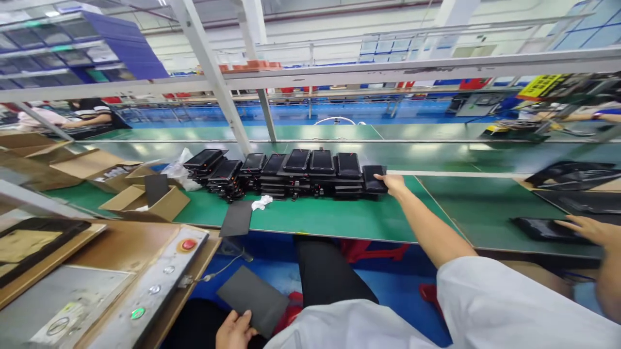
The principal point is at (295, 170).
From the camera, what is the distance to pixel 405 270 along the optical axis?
86.4 centimetres

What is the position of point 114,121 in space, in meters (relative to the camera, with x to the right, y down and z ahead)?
(-2.220, -0.799, 1.866)

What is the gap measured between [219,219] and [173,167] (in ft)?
1.228

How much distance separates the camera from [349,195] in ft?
2.083

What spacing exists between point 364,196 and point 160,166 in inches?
40.38

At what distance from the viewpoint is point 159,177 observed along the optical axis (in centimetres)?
62.4

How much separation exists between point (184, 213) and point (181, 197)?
194 millimetres

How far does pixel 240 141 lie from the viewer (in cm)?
68.6

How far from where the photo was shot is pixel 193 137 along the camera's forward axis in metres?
6.888

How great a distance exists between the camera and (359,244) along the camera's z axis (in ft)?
2.990

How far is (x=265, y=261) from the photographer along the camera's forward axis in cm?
104.2

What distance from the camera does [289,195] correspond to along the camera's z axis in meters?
0.650

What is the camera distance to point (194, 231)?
473 millimetres

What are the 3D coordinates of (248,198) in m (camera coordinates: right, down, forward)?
(-0.197, 0.161, 0.667)

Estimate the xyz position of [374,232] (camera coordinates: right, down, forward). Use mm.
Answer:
(314, 322, 591)
